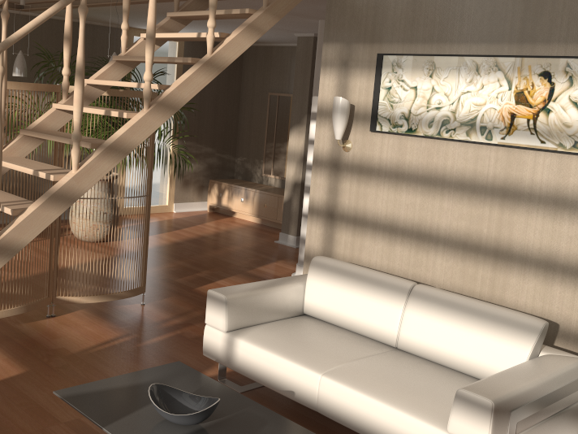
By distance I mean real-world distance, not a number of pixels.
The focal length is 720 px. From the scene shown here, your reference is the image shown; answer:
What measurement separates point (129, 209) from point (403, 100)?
5719 mm

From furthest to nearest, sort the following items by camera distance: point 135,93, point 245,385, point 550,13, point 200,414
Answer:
point 135,93 → point 245,385 → point 550,13 → point 200,414

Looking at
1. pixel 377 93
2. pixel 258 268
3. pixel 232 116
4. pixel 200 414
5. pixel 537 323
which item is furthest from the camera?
pixel 232 116

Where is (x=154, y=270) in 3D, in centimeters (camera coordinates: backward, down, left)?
(-666, 49, 125)

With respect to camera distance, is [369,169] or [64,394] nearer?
[64,394]

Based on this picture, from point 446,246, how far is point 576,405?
113 cm

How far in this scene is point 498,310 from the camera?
3.59 m

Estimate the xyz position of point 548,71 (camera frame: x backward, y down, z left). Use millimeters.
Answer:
(-3742, -752, -1335)

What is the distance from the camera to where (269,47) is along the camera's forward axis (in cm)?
988

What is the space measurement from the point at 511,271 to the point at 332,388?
1.25 m

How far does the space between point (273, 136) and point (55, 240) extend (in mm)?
5257

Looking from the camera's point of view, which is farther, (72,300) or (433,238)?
(72,300)

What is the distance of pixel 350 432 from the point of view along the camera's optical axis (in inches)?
149

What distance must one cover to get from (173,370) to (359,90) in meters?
2.14

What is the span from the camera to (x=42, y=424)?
3.52 metres

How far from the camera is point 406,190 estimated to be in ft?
14.5

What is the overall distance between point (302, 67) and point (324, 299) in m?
4.33

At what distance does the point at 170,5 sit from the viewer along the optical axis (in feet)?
20.3

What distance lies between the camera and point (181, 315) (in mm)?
5403

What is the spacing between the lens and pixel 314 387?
3.52m

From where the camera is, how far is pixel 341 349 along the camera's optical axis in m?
3.81

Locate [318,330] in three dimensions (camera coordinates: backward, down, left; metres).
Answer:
(-4.08, 0.63, -0.16)

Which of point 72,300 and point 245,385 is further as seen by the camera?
point 72,300
